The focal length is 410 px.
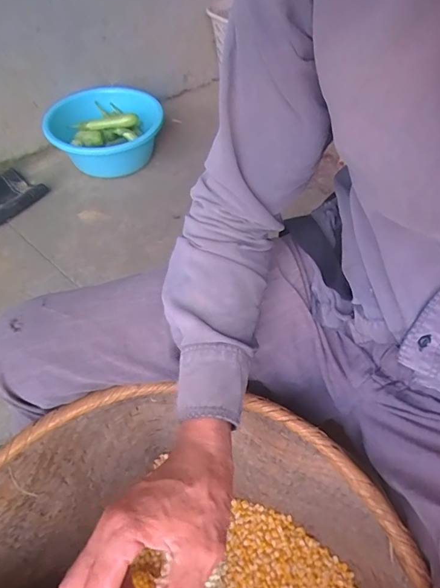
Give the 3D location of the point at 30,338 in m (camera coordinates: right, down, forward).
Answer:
(-0.173, 0.041, 0.376)

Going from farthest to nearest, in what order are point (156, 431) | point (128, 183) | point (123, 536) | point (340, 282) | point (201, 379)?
point (128, 183), point (156, 431), point (340, 282), point (201, 379), point (123, 536)

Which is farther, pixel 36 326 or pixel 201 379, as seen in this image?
pixel 36 326

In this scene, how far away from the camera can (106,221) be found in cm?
119.5

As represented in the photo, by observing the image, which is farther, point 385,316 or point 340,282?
point 340,282

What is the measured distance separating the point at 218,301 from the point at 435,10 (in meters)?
0.246

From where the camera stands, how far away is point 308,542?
633 mm

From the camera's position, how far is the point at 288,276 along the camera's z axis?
18.04 inches

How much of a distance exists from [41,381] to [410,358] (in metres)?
0.324

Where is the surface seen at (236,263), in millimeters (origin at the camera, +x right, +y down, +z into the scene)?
(15, -28, 378)

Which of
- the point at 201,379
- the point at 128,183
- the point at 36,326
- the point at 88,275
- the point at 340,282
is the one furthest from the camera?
the point at 128,183

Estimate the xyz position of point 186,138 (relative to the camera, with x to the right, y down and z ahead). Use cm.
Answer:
(-12.4, -56.5, 151.4)

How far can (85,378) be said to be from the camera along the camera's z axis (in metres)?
0.384

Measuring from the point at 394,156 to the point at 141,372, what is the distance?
0.287 metres

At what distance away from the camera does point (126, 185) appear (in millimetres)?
1319

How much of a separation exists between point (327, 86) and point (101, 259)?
3.067 ft

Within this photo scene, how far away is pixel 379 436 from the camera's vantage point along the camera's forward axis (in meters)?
0.403

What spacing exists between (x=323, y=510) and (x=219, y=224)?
0.449 meters

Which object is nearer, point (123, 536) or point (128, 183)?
point (123, 536)

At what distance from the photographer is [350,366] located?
0.410m

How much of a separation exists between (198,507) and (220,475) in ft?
0.090

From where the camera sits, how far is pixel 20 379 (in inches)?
15.18

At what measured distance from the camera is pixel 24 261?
1079 millimetres
